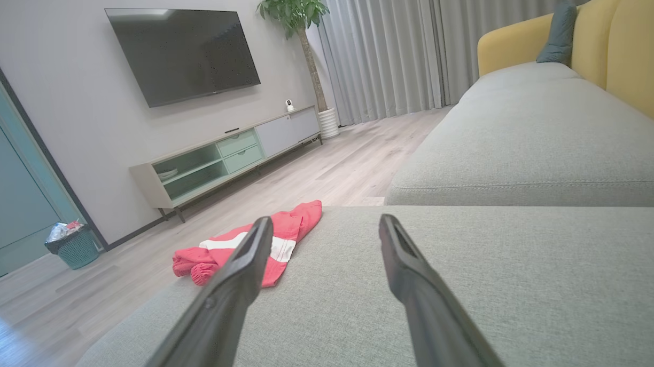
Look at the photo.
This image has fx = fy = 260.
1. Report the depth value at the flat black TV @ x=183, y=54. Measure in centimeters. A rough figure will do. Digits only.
230
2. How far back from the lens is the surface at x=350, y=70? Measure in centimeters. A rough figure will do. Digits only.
392
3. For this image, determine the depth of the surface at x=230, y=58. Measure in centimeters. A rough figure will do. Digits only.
267
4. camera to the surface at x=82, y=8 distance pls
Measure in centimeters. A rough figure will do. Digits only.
182
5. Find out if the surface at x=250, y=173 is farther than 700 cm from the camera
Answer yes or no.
no
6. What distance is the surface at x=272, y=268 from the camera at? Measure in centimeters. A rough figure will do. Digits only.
35
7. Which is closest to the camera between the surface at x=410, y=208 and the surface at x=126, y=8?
surface at x=410, y=208
